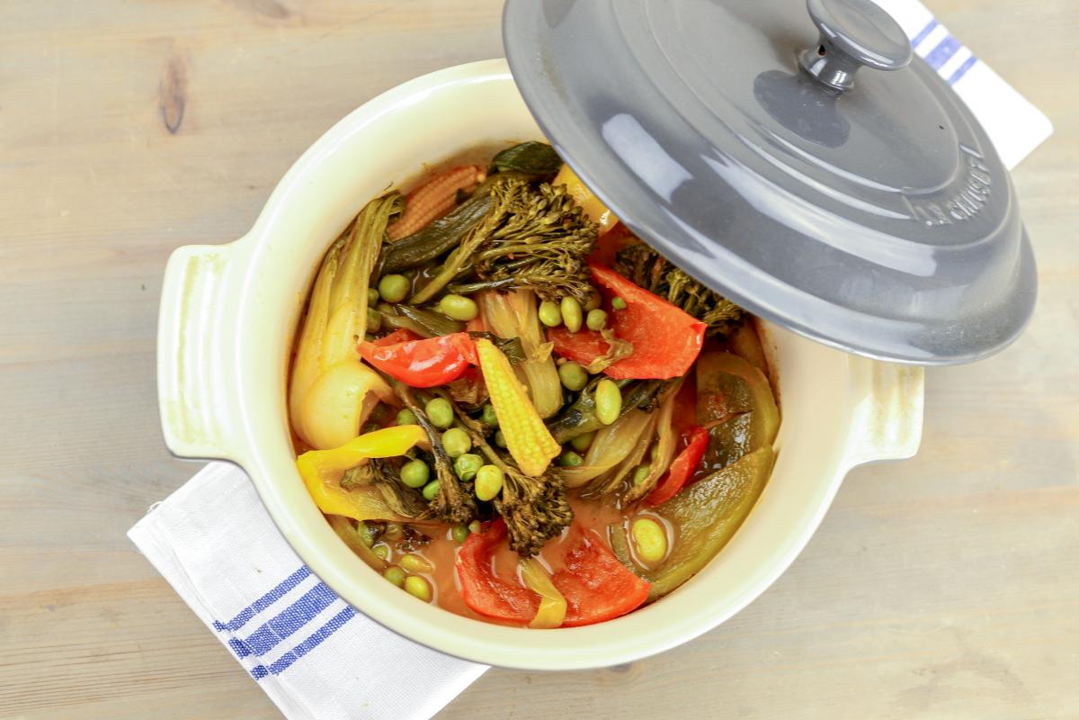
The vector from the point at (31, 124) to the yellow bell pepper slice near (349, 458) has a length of 8.8 inches.
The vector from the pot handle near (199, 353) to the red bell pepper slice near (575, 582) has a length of 6.4 inches.
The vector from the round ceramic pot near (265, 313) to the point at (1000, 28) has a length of 14.6 inches.
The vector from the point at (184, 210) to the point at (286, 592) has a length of 6.7 inches.
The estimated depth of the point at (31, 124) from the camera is 18.5 inches.
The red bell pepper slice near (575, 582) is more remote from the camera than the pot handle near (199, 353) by 2.1 inches.
